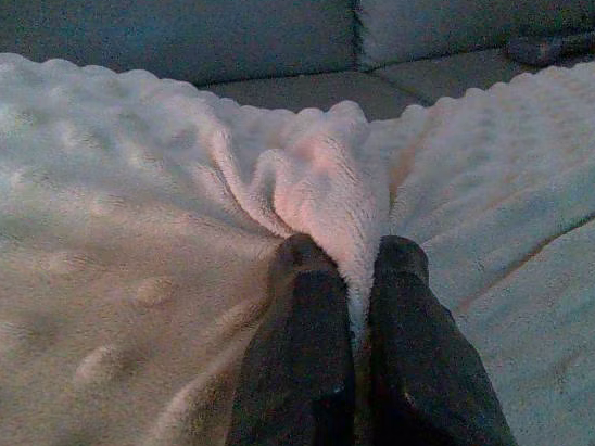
- The surface at (256, 21) farther than the surface at (248, 129) by? Answer in centimetres. Round it.
= 46
- The surface at (38, 168) is how far from the camera? Answer in centimetres. Round it.
= 11
- Find which of the surface at (368, 71) and the surface at (504, 373) lies farther from the camera.
= surface at (368, 71)
- Give me the range from the camera to the surface at (127, 140). Answer in centimetres. Round it.
= 13
- The surface at (579, 211) — depth? Answer in centimetres. Round it.
= 13
